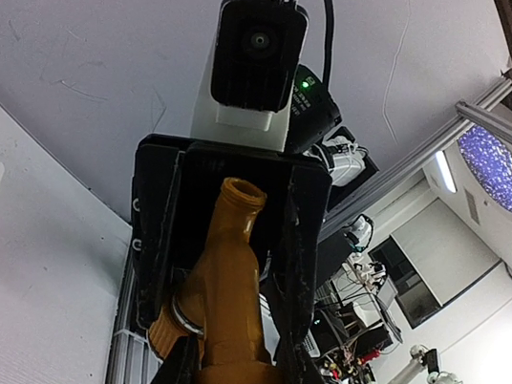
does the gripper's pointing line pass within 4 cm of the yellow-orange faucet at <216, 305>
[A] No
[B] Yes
B
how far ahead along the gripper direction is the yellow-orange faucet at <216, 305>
5 mm.
